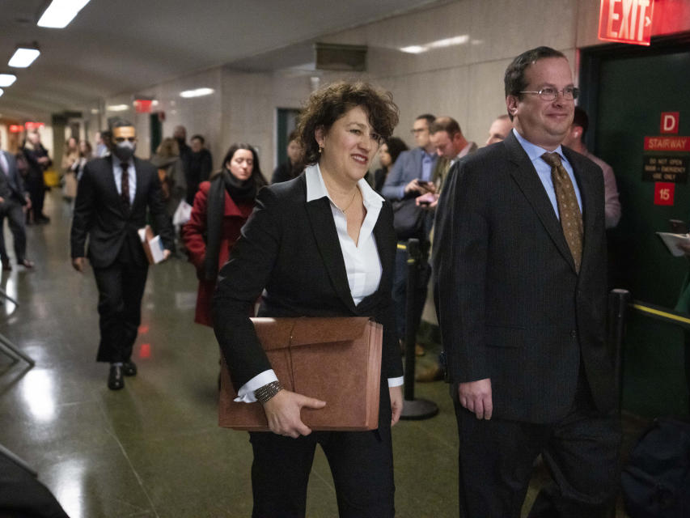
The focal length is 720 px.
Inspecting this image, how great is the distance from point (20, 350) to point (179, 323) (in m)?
1.66

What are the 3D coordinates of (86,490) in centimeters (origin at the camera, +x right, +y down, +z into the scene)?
(-127, 114, 356)

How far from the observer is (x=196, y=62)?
1282 centimetres

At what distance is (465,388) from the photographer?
2.31m

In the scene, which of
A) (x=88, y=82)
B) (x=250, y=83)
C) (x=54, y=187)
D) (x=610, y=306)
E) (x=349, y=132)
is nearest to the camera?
(x=349, y=132)

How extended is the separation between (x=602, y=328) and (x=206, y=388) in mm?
3396

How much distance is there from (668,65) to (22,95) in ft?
75.0

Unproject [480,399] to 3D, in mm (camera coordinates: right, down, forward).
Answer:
(435, 451, 2296)

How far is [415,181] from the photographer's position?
5.54 meters

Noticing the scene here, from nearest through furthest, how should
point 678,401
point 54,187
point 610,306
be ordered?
point 610,306 → point 678,401 → point 54,187

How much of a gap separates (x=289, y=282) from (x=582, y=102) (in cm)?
370

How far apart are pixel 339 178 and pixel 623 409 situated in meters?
3.72

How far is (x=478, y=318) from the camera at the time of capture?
2.29 meters

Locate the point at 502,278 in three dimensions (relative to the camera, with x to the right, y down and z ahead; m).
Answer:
(0.51, 0.06, 2.31)

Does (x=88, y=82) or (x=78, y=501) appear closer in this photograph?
(x=78, y=501)

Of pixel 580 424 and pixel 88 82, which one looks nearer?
pixel 580 424

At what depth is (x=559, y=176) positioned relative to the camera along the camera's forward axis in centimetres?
238

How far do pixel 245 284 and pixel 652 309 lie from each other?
1925 mm

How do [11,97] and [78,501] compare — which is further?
[11,97]

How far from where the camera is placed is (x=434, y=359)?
19.4ft

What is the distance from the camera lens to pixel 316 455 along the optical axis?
4.00 meters

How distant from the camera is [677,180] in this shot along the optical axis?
4515mm

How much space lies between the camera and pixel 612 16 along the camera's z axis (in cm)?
418
